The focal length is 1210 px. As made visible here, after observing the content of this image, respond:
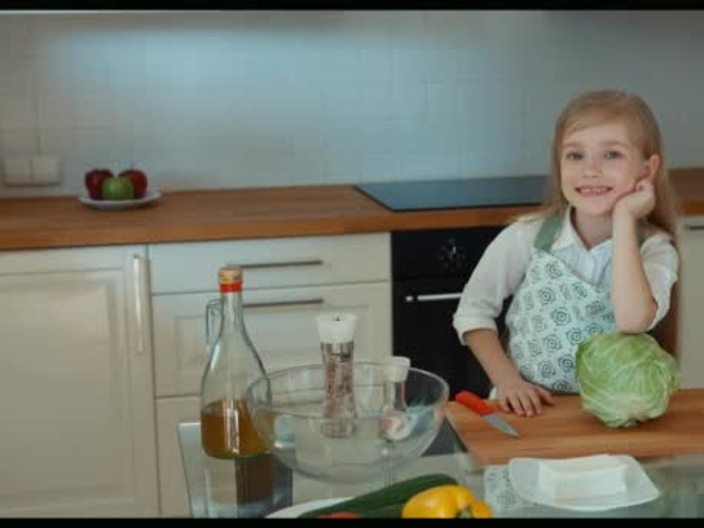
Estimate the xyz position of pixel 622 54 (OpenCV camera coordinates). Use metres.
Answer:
(0.80, -0.62, 3.54)

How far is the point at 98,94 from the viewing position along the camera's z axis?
326cm

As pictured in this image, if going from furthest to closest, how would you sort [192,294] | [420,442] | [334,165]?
1. [334,165]
2. [192,294]
3. [420,442]

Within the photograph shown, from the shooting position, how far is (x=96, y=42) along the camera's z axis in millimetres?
3229

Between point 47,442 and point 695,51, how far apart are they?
2.16 metres

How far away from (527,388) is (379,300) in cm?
134

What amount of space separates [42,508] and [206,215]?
2.65 feet

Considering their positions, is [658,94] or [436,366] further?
[658,94]

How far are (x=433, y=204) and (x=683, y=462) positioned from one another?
5.41 feet

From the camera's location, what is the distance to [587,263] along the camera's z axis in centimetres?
195

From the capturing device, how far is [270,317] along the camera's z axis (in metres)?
2.89

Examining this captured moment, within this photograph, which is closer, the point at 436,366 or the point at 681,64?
the point at 436,366

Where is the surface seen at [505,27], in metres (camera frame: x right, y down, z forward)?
(0.44, -0.68, 3.46)

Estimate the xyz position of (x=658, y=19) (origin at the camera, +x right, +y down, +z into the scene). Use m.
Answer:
(0.90, -0.72, 3.54)

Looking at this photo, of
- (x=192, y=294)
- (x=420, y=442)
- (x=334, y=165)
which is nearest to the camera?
(x=420, y=442)

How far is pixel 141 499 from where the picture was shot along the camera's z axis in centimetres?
295

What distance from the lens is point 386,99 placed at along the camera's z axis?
3.42 m

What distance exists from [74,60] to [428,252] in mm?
1105

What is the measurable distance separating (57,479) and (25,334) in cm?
37

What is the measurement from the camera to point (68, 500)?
9.61ft

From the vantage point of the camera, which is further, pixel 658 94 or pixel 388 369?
pixel 658 94

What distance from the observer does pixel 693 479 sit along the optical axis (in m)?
1.30

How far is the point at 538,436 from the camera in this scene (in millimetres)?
1455
